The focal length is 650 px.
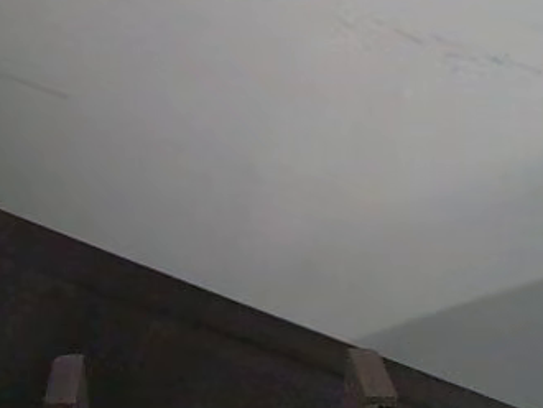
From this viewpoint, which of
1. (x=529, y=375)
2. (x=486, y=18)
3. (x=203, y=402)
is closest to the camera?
(x=203, y=402)

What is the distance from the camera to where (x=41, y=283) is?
14.15 inches

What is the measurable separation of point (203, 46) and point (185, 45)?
19 millimetres

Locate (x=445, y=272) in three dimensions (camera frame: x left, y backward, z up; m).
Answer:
(-0.181, -0.736, -0.070)

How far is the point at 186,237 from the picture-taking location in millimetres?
749

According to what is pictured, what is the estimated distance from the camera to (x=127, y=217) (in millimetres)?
744

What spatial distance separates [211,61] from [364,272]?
11.34 inches

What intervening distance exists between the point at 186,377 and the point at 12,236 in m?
0.138

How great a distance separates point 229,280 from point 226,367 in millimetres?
410

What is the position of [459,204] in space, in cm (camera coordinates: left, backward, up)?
(-18.8, -69.6, 0.1)

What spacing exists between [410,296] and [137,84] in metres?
0.378

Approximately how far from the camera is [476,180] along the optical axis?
681 millimetres

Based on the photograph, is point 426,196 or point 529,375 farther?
point 529,375

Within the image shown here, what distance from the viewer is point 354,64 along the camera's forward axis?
637 millimetres

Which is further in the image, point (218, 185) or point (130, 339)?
point (218, 185)

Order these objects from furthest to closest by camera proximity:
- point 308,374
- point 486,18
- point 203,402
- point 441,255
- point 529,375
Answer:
point 529,375
point 441,255
point 486,18
point 308,374
point 203,402

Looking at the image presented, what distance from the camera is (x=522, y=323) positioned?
2.478 feet

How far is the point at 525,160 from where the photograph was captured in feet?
2.188

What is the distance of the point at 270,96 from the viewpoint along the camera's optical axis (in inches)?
25.93

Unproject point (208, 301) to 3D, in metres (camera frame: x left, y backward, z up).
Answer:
(0.039, -0.401, -0.059)

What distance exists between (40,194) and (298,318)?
1.103 ft

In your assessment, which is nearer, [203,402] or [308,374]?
[203,402]

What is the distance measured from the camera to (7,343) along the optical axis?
318 millimetres
